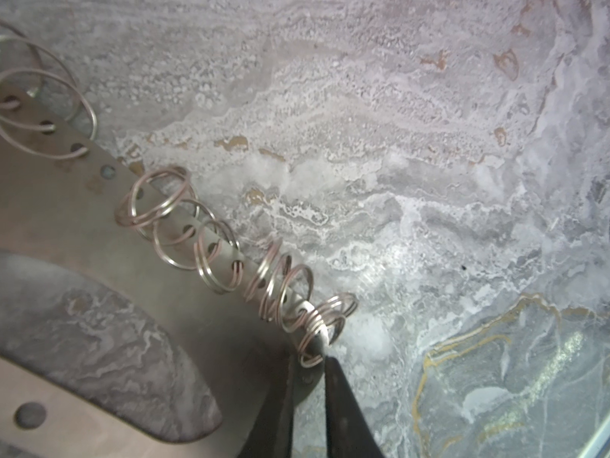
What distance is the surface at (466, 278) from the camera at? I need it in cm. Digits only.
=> 12.0
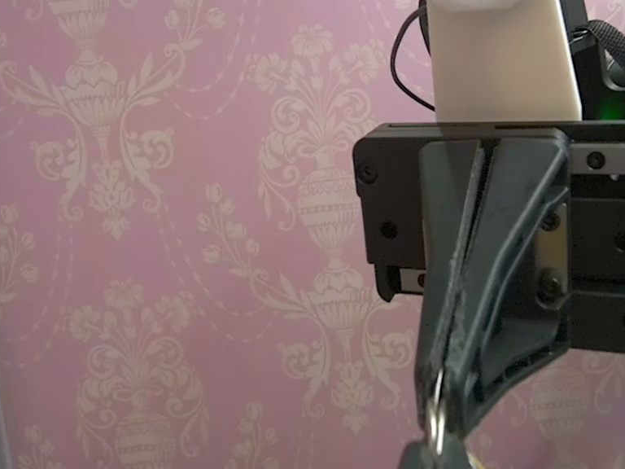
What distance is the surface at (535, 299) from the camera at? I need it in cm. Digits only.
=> 15.8
